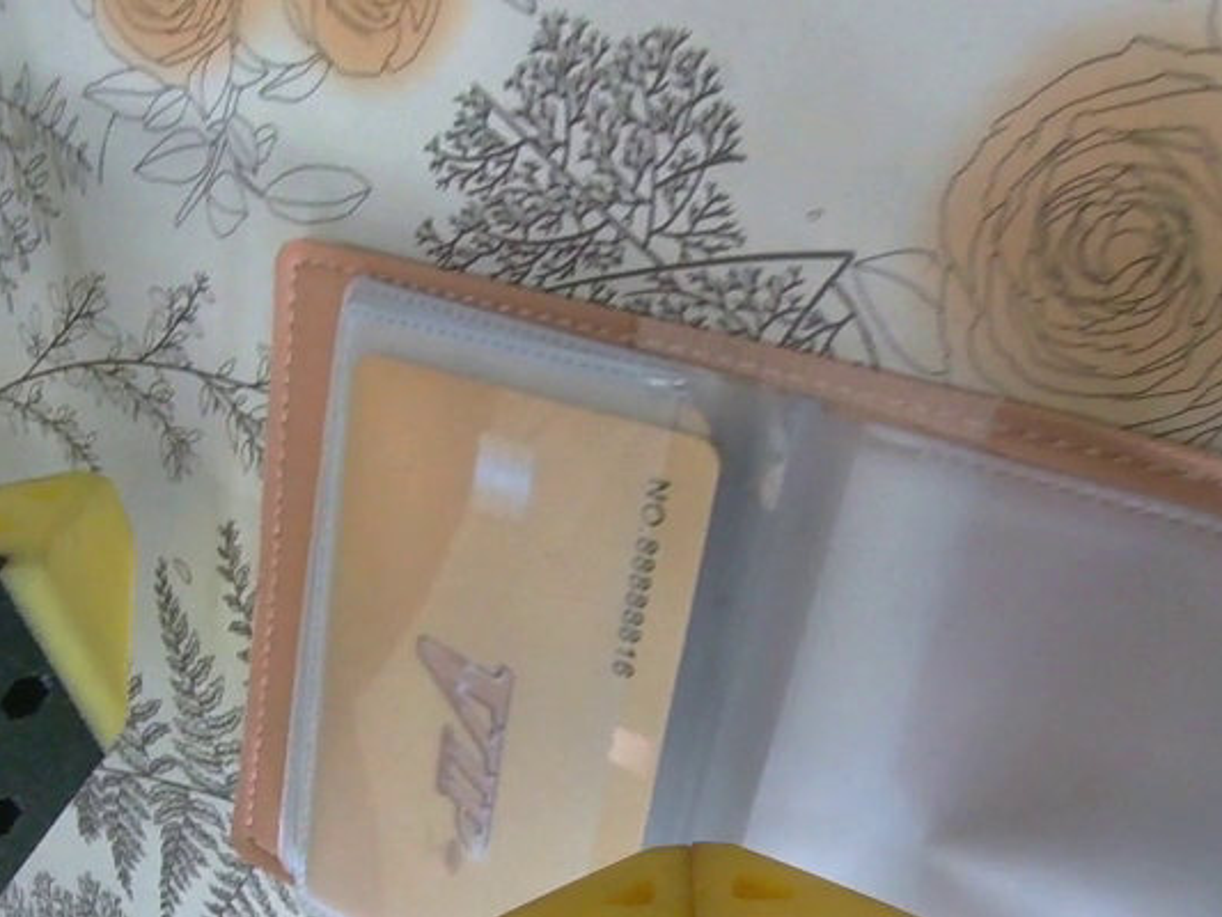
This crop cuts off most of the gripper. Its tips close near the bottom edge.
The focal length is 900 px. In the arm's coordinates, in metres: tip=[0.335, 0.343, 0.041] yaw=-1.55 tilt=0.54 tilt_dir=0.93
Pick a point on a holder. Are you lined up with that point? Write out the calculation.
Holder: pixel (1085, 709)
Spot straight below the gripper: (773, 802)
Offset right in the picture ≈ 0.037 m
Offset up in the picture ≈ 0.016 m
Picture right, in the arm's axes = (cos(yaw), sin(yaw)) = (cos(-1.55), sin(-1.55)) = (0.021, -1.000)
Picture up, in the arm's axes = (-sin(yaw), cos(yaw)) = (1.000, 0.021)
Move = offset right × picture right + offset up × picture up = 0.037 × (0.021, -1.000) + 0.016 × (1.000, 0.021) = (0.017, -0.037) m
Target = tip + move = (0.335, 0.343) + (0.017, -0.037) = (0.352, 0.306) m
Distance to move = √(0.017² + (-0.037)²) = 0.041 m
Lined up (within 0.02 m)? 0.041 ≥ 0.02, so no
